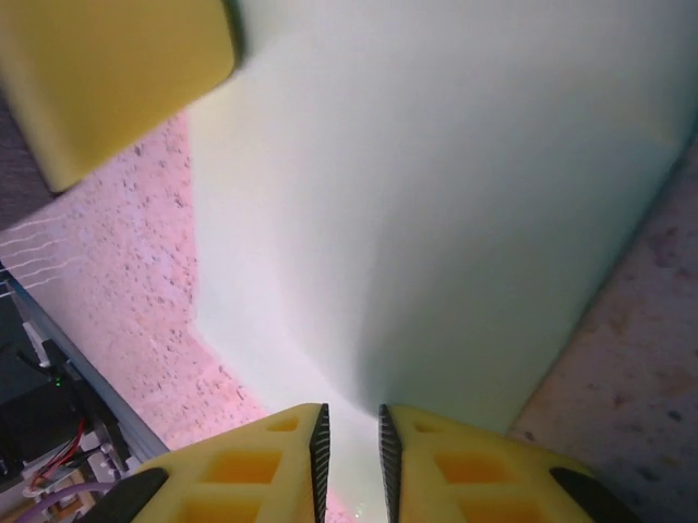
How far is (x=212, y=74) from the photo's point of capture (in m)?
0.08

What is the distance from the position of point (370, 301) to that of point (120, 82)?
2.17 inches

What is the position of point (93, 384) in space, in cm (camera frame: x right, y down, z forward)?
(-24.0, 11.1, 39.5)

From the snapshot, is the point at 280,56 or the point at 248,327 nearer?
the point at 280,56

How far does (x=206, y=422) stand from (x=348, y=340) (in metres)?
0.13

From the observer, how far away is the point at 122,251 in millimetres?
182

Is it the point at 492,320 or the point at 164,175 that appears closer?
the point at 492,320

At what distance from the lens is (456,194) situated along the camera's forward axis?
6.2 cm

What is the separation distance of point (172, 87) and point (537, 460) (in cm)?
8.3

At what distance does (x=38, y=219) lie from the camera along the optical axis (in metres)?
0.29

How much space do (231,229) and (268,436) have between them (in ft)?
0.18

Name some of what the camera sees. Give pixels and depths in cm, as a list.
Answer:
- paper [436, 196]: 6.4 cm

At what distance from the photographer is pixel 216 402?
16.9 centimetres

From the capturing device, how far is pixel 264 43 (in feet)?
0.25

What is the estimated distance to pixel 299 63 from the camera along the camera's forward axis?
0.07 meters

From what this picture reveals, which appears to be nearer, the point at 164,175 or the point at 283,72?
the point at 283,72

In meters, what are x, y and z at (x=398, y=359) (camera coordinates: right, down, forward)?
(0.009, 0.018, 0.084)

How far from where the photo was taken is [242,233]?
107mm
